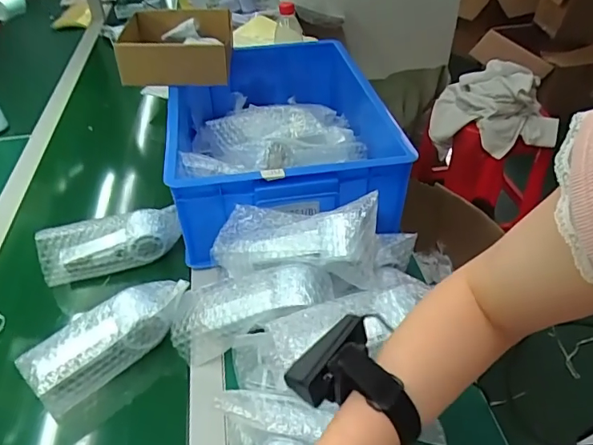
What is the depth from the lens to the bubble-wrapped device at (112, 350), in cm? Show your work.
Edge pixels: (35, 394), (185, 281)
Actual span parallel to the image plane ≈ 23.2 cm
Span in pixels = √((185 − 35)² + (394 − 281)²) = 188 px
Focal length ≈ 480 px
Depth = focal length × actual span ÷ span in pixels = 480 × 23.2 ÷ 188 = 59.2 cm
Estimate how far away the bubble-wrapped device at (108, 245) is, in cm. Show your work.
Edge pixels: (38, 260), (181, 229)
Actual span parallel to the image plane ≈ 21.8 cm
Span in pixels = √((181 − 38)² + (260 − 229)²) = 146 px
Depth = focal length × actual span ÷ span in pixels = 480 × 21.8 ÷ 146 = 71.7 cm
